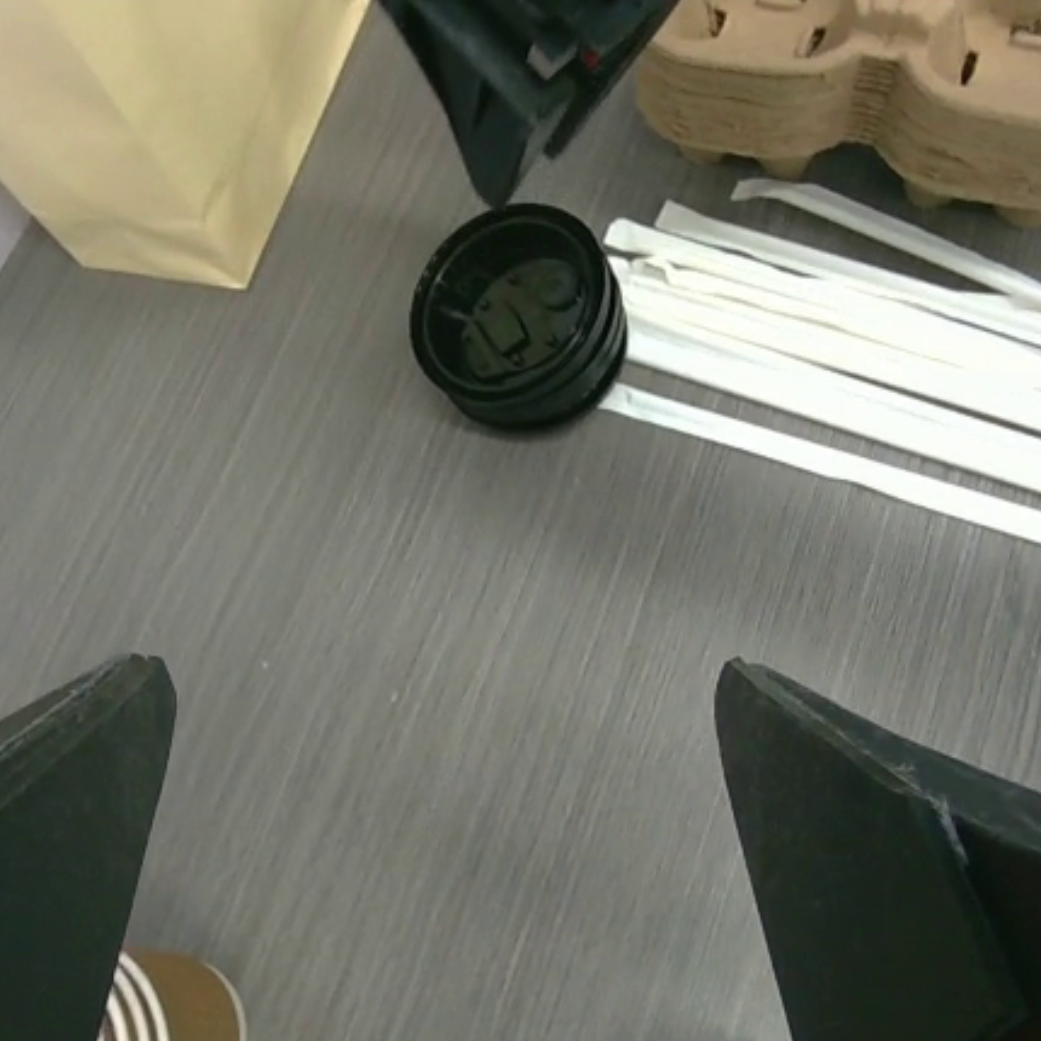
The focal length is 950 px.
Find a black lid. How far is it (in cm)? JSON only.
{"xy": [519, 332], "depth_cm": 41.5}
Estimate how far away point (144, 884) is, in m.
0.41
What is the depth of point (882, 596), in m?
0.39
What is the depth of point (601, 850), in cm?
37.6
